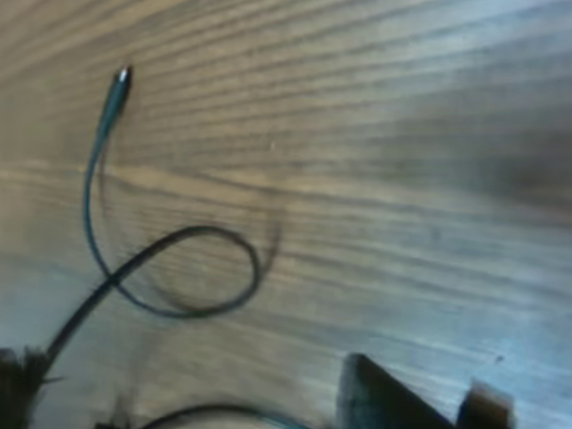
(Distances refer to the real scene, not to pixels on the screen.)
Going straight from the point at column 321, row 27 to the point at column 434, row 108 covers 5.6cm.
Going straight from the point at column 80, row 283 to the point at column 396, row 215 covers 21.9cm.
Going straight from the point at column 404, row 260 to the point at column 270, row 238 covers 6.4cm.
Judging by eye, the point at column 396, row 215 is 23.4cm from the camera.
Comparing how far the point at column 80, row 283 and the point at column 321, row 27 are from the camera, the farther is the point at column 80, row 283.
Of the two, the point at column 434, row 108 and the point at column 270, row 238, the one nearest the camera is the point at column 434, row 108.
The point at column 433, row 80 appears at a camera distance of 21.2cm.
From the viewpoint of this photo, the point at column 404, row 260 is 23.9cm away.
